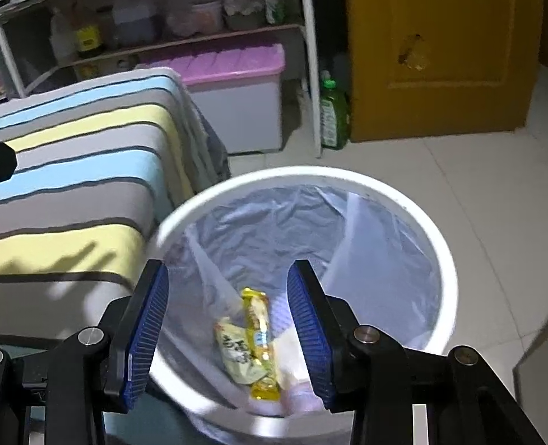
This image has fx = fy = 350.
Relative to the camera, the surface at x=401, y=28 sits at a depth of 0.90 metres.
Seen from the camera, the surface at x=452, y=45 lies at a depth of 0.94 metres.
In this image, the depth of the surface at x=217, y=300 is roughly 0.36 metres.
